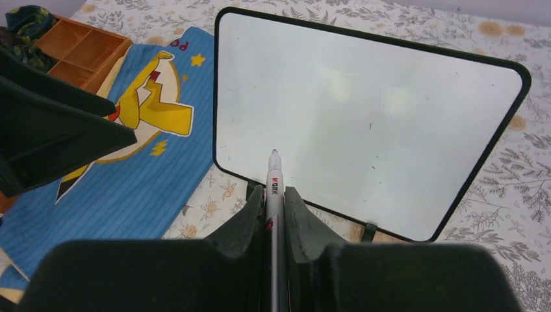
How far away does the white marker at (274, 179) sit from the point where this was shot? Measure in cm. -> Around 15.6cm.
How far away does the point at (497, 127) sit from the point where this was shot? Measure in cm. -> Around 24.3cm.
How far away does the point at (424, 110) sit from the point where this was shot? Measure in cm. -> Around 26.1cm.
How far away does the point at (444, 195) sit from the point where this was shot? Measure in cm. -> Around 29.0cm.
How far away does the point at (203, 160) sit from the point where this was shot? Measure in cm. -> Around 42.0cm.
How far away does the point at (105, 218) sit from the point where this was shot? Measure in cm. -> Around 39.1cm.
